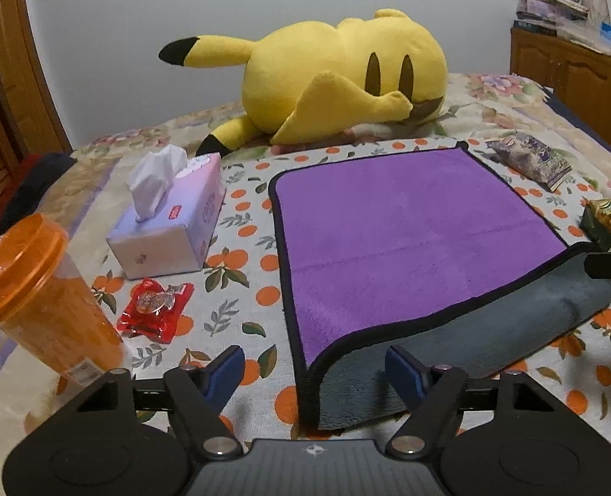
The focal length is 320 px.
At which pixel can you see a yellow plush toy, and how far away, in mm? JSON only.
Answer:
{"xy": [335, 80], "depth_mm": 405}

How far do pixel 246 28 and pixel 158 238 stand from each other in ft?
4.654

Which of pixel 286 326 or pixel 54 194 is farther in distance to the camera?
pixel 54 194

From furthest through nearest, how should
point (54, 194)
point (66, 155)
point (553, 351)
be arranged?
point (66, 155) > point (54, 194) > point (553, 351)

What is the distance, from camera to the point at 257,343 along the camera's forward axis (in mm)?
224

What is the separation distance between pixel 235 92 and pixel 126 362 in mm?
1511

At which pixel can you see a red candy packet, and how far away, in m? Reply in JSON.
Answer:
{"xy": [155, 306], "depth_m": 0.247}

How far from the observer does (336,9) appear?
1.204 meters

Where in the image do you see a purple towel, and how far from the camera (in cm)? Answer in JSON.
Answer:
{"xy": [407, 234], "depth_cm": 28.9}

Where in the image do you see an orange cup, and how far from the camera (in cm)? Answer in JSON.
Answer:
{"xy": [43, 298], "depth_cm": 13.3}

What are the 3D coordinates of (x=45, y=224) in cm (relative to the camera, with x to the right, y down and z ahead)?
(-16.0, -1.9, 14.7)

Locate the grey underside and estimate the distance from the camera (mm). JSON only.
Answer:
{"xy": [454, 345], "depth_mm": 178}

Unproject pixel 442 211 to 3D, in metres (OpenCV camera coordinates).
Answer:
(0.142, -0.041, 0.311)

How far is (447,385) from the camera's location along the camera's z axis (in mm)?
84

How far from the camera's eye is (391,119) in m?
0.494

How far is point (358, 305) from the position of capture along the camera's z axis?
0.235m

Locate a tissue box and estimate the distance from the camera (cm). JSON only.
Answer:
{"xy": [171, 220], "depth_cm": 26.4}

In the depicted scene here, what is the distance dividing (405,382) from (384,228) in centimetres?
20.4

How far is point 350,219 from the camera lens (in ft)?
1.040

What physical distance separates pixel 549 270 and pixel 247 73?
1.713 ft

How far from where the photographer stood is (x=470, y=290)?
9.01 inches

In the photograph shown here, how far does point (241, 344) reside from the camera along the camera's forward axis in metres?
0.225

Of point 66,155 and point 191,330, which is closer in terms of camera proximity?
point 191,330
